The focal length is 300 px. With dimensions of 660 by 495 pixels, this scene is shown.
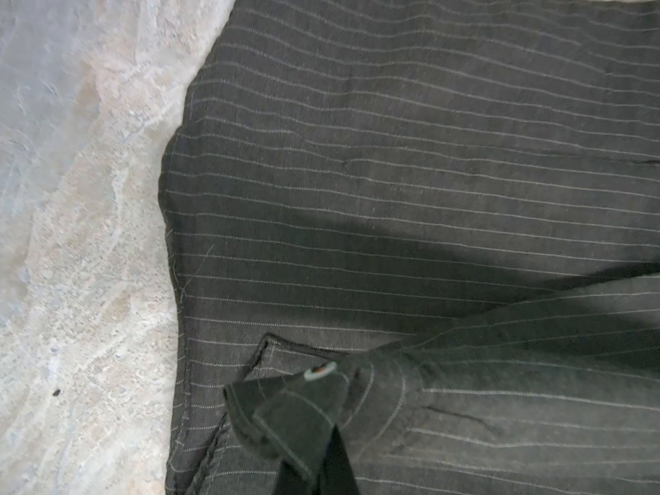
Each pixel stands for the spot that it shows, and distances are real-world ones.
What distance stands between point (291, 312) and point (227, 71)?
0.503 feet

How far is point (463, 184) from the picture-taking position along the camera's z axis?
0.704ft

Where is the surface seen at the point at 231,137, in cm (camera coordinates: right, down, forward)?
(-6.5, -6.7, 19.2)

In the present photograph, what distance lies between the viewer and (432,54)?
0.219 m

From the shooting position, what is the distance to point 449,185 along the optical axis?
0.213 m

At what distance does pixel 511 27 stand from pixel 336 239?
0.659ft

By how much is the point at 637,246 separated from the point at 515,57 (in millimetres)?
155

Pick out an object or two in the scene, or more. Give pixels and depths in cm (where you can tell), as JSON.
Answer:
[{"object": "small button", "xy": [319, 371]}, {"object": "cuff", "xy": [287, 418], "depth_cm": 7.9}]

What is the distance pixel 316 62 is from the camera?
0.207 m

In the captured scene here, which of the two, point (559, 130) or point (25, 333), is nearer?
point (25, 333)

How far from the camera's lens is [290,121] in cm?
20.1

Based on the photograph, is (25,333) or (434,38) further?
(434,38)

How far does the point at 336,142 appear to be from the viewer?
0.206 meters

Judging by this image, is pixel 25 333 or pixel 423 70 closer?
pixel 25 333

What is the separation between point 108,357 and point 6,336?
6.0 cm

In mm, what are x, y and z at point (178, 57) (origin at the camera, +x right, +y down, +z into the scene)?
(-102, -119, 195)

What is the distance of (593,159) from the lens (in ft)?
0.768

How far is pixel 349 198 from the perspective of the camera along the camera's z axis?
0.201 metres
